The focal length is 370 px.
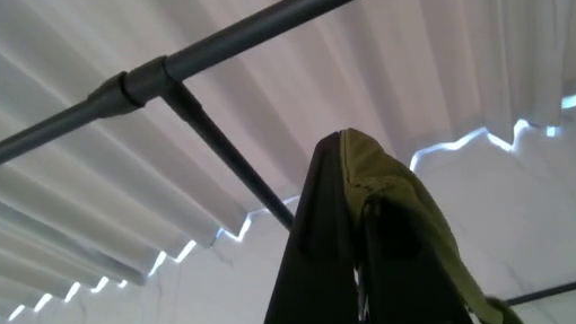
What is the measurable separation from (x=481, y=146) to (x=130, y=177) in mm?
1339

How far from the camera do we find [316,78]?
1181 mm

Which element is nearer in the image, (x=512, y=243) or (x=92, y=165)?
(x=512, y=243)

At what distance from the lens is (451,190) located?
1331 mm

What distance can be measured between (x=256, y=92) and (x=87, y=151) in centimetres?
59.9

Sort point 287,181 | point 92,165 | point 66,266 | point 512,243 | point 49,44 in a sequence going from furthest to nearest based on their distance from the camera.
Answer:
point 66,266, point 287,181, point 92,165, point 512,243, point 49,44

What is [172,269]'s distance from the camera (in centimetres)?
173.8

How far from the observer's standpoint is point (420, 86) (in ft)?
4.047

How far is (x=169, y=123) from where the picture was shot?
127.3 centimetres

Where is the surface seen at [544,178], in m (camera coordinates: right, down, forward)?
(0.885, 0.059, 1.191)

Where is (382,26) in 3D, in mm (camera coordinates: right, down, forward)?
(284, -406, 1064)

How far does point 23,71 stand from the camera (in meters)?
1.027

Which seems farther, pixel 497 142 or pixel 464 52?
pixel 497 142

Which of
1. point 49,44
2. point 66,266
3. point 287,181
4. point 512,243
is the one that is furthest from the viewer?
point 66,266

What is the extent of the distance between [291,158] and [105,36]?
72.4 centimetres

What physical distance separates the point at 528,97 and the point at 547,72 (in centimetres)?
13.1

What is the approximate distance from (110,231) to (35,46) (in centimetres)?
87.2

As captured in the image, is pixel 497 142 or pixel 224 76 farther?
pixel 497 142

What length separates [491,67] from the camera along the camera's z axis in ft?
3.704

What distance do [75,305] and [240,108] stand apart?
1.424m

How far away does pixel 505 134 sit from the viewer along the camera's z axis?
4.281 feet

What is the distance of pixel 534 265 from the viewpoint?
3.481 feet

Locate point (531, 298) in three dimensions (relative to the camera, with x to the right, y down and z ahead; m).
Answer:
(0.707, 0.397, 1.012)
